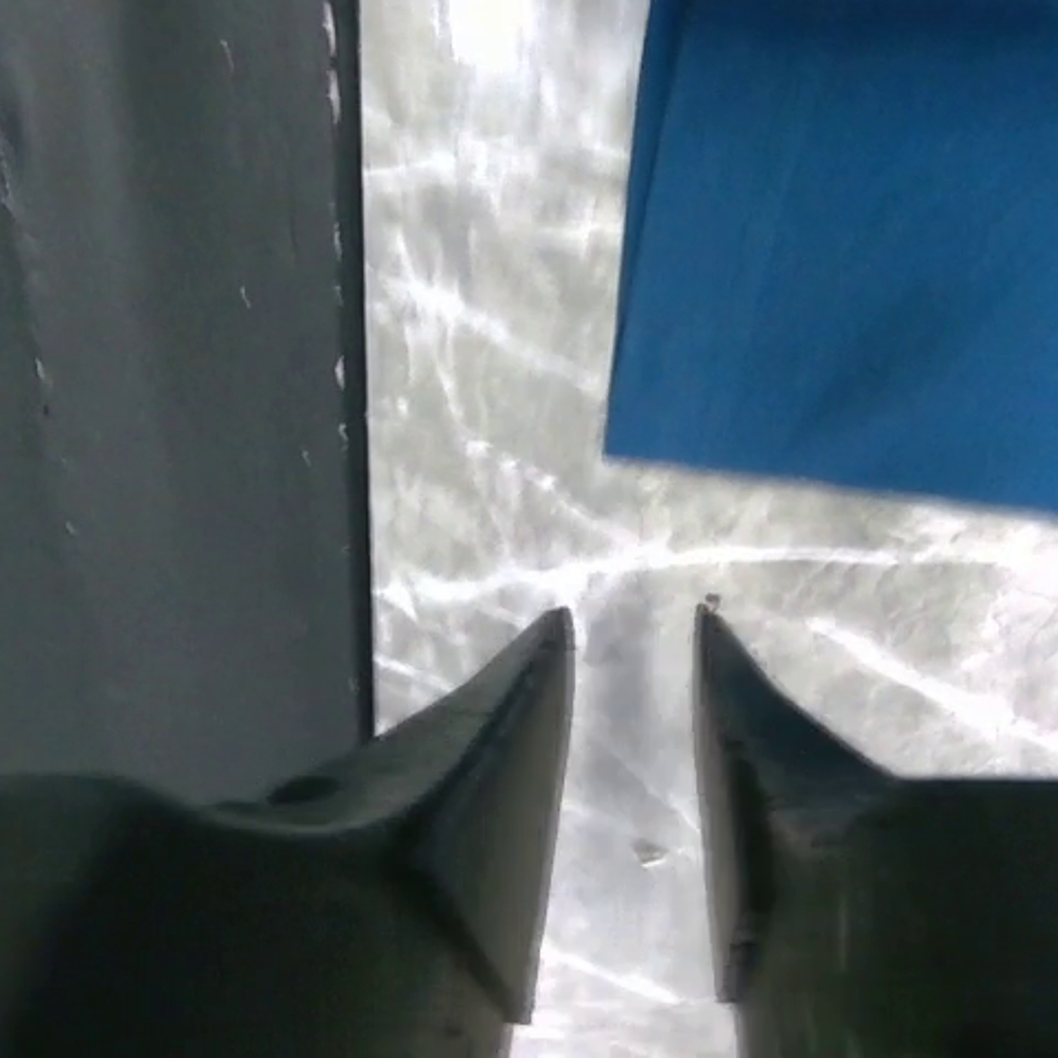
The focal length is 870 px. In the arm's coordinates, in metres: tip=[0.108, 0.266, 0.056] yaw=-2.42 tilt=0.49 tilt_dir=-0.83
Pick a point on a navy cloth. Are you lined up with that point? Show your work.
Navy cloth: at (988, 252)
Going straight down, the gripper lands at: (642, 521)
Offset right in the image ≈ 0.069 m
Offset up in the image ≈ 0.059 m
Image right, in the arm's axes = (cos(yaw), sin(yaw)) = (cos(-2.42), sin(-2.42)) = (-0.751, -0.661)
Image up, in the arm's axes = (-sin(yaw), cos(yaw)) = (0.661, -0.751)
Move = offset right · image right + offset up · image up = 0.069 · (-0.751, -0.661) + 0.059 · (0.661, -0.751) = (-0.013, -0.090) m
Goal = tip + move = (0.108, 0.266) + (-0.013, -0.090) = (0.095, 0.176) m
Distance to move = √((-0.013)² + (-0.090)²) = 0.091 m
Lined up (within 0.02 m)? 0.091 ≥ 0.02, so no
